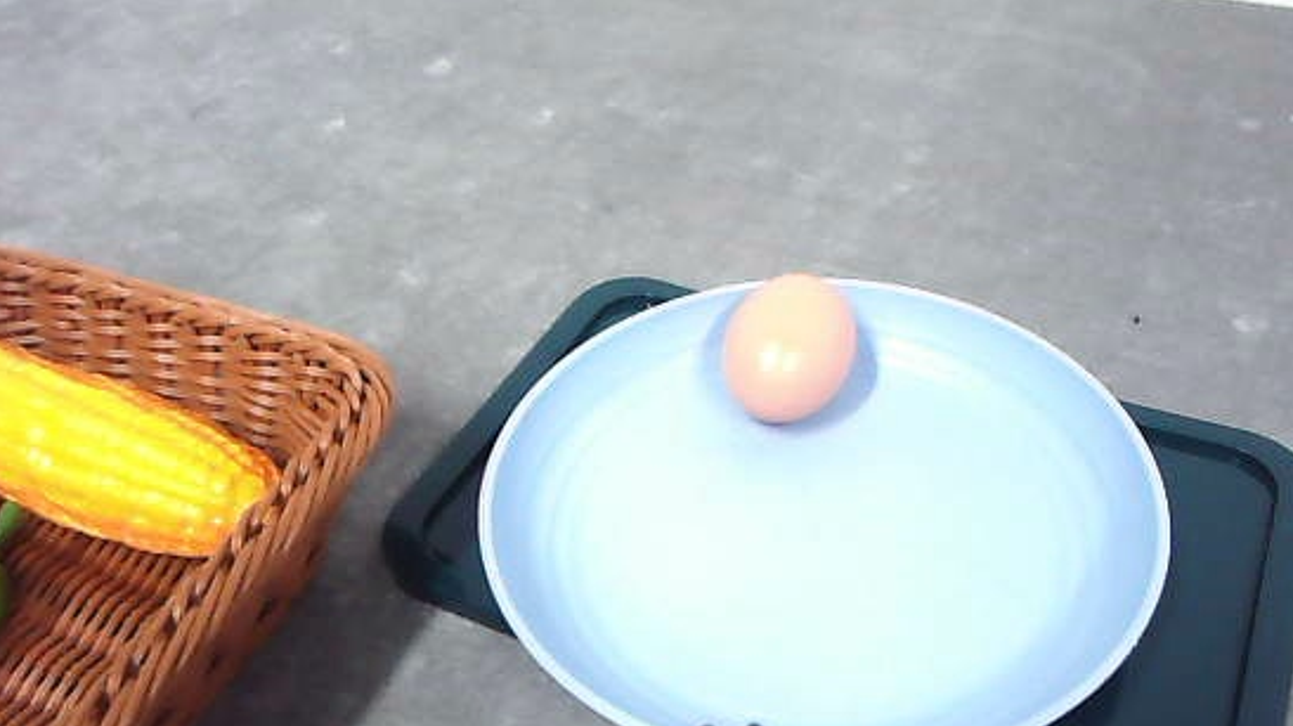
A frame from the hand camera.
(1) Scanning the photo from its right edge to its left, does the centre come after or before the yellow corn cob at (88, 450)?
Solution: Before.
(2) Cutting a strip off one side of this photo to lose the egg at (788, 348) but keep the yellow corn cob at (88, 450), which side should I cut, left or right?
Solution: Right.
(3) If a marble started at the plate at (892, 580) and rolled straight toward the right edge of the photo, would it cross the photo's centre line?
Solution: No.
